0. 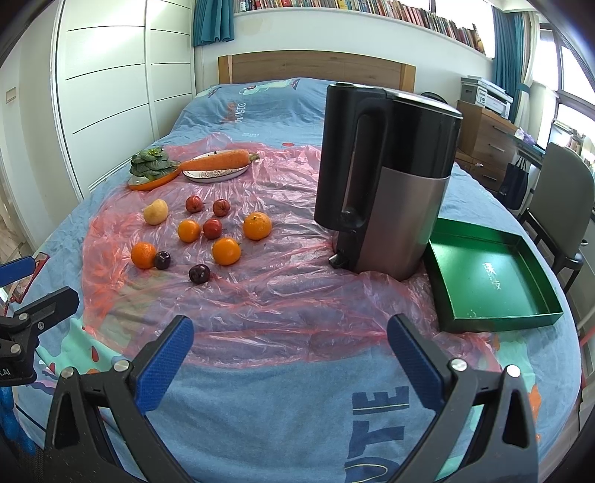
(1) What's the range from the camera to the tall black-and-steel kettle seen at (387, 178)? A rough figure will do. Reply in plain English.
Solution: 21 cm.
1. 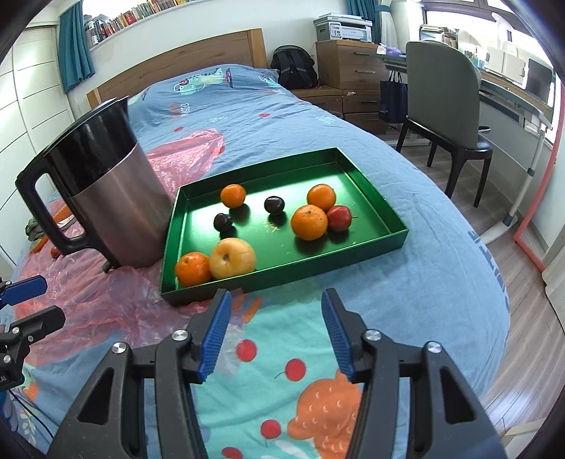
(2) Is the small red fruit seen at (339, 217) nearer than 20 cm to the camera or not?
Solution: No
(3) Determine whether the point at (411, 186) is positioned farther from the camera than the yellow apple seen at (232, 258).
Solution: Yes
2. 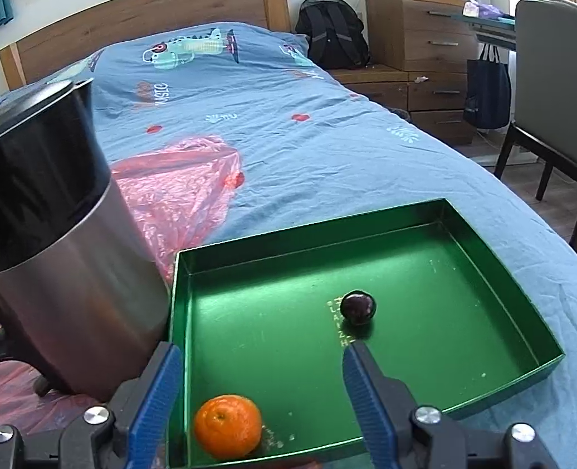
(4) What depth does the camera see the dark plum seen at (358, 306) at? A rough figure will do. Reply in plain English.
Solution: Approximately 27 cm.
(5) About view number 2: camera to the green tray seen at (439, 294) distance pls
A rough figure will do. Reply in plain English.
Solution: The depth is 29 cm.
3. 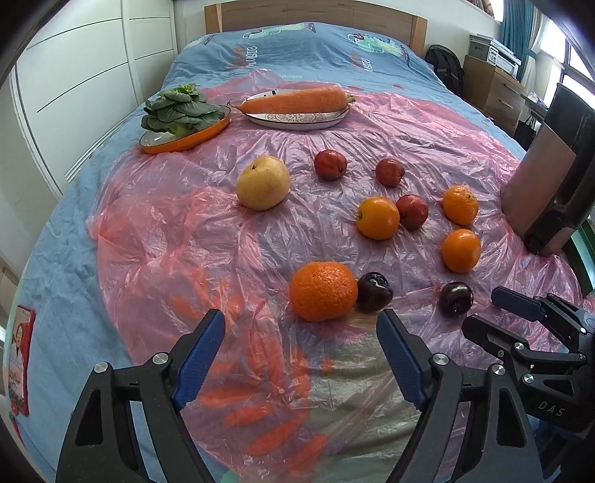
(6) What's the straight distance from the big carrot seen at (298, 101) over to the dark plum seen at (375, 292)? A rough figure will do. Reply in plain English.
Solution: Around 32 cm, point to point.
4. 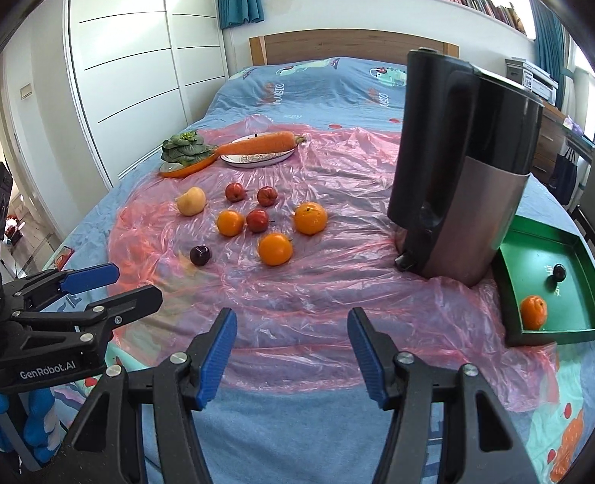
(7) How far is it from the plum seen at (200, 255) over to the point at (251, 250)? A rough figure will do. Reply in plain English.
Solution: My estimate is 7 cm.
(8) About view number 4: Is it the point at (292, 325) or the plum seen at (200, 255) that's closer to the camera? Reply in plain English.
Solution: The nearer one is the point at (292, 325).
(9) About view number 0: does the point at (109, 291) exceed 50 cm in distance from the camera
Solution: No
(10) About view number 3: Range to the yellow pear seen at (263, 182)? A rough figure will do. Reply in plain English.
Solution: Estimated at 19 cm.
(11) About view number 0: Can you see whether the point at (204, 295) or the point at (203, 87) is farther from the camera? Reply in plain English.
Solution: The point at (203, 87) is the farther one.
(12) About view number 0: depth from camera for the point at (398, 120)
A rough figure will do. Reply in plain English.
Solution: About 17 cm from the camera.
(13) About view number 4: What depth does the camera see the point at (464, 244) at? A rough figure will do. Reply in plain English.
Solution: About 20 cm.
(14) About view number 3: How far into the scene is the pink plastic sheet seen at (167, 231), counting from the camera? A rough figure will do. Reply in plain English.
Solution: The depth is 18 cm.
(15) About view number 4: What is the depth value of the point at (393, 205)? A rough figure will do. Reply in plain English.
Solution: I'd estimate 18 cm.
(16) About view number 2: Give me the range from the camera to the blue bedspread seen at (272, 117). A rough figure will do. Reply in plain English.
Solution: It's 74 cm away.
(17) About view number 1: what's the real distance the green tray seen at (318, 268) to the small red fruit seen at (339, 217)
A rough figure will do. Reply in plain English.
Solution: Roughly 7 cm in a straight line.
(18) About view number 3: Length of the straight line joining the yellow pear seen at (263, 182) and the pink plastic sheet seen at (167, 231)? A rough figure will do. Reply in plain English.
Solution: Estimated: 9 cm.
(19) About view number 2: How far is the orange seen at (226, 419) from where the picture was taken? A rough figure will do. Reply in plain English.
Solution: 19 cm from the camera.
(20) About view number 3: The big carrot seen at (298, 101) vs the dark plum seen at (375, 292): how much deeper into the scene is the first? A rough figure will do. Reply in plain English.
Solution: The big carrot seen at (298, 101) sits 16 cm further back.
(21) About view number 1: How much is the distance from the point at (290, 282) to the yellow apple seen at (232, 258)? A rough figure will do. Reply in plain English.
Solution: My estimate is 7 cm.
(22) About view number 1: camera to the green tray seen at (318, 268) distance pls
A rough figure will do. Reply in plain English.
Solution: I'd estimate 23 cm.
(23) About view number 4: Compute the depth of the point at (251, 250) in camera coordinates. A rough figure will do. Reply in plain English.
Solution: Close to 30 cm.
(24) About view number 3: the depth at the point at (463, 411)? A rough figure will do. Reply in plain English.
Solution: Roughly 10 cm from the viewpoint.
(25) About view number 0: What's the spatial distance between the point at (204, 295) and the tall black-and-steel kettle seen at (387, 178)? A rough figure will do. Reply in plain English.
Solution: It's about 25 cm.
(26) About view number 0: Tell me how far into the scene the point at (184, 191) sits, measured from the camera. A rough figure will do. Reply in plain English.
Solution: Depth: 46 cm.
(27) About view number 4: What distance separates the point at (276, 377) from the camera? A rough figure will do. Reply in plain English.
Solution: Looks like 18 cm.
